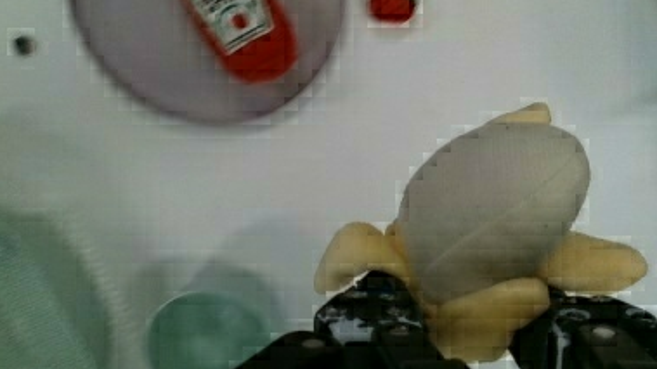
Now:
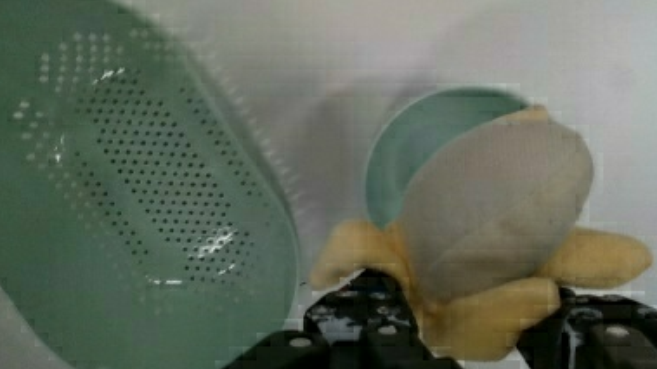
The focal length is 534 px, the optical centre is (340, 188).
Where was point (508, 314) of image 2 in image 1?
moved
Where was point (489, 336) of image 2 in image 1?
moved
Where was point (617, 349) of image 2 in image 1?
on the gripper
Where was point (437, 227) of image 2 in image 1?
moved
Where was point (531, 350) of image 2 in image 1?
on the gripper
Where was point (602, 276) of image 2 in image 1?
moved
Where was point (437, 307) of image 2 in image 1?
moved
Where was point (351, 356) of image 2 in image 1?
on the gripper
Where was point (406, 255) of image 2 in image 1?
moved
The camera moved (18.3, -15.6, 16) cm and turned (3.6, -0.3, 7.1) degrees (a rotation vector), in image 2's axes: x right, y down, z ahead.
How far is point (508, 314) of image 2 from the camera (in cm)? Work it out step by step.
Match in image 1: it moved, so can't triangulate
Estimated depth ≈ 13.4 cm
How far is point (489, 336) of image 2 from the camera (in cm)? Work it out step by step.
Match in image 1: it moved, so can't triangulate
Estimated depth ≈ 13.7 cm
